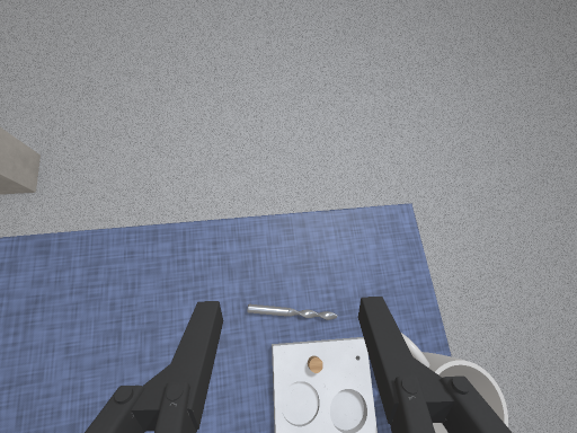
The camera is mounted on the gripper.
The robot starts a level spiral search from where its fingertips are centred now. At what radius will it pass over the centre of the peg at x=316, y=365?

8.9 cm

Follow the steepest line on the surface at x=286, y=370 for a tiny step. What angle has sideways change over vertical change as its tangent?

90°

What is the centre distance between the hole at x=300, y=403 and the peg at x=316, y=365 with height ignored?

4.2 cm

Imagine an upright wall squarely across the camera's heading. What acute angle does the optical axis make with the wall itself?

18°

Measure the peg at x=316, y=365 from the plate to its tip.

1.0 cm

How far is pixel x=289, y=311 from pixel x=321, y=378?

7.9 cm

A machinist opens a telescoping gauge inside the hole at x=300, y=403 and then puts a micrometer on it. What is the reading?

4.3 cm

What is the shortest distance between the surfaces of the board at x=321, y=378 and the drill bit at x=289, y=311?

2.3 cm

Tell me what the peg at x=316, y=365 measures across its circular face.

1.6 cm

